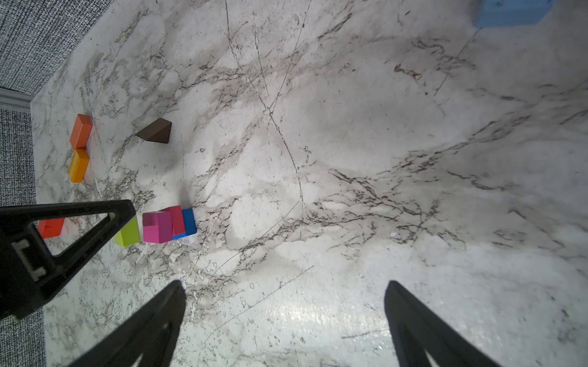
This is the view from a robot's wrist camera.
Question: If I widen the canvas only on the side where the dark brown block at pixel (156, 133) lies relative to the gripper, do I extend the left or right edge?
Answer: left

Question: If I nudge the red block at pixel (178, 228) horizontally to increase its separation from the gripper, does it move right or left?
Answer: left

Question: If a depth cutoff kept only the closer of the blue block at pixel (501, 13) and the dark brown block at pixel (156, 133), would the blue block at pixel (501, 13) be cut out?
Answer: no

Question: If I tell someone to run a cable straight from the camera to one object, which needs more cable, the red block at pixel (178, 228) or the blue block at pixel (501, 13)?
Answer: the red block

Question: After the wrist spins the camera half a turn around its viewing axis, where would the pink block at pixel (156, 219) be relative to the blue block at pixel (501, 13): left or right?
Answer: right

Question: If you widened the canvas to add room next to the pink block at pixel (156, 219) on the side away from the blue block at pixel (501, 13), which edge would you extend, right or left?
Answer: left

